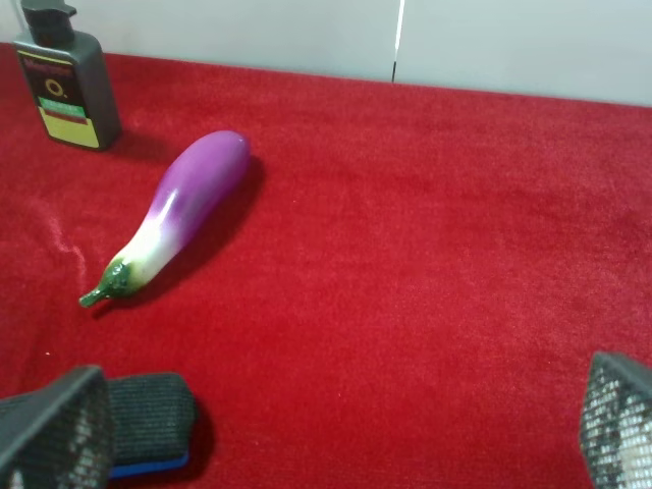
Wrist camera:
Q1. What distance separates point (548, 452) from the camera, in cm? Reply in plain English.
A1. Approximately 39.5 centimetres.

Q2. How far does the camera sit from point (484, 204), in cm? Reply in plain English.
A2. About 54.1 centimetres.

Q3. What distance separates point (436, 24) from the camera, in cm? Reply in plain English.
A3. Maybe 62.6 centimetres.

Q4. What depth would a depth sensor at the camera report for point (500, 281), in cm? Reply in plain English.
A4. It's about 48.5 centimetres away.

Q5. Work out how far point (413, 94) is from the camera's viewpoint. Answer in cm. Reply in plain English.
A5. 64.5 centimetres.

Q6. Which is more close to camera, point (312, 157) or point (173, 321)? Reply in plain English.
A6. The nearer one is point (173, 321).

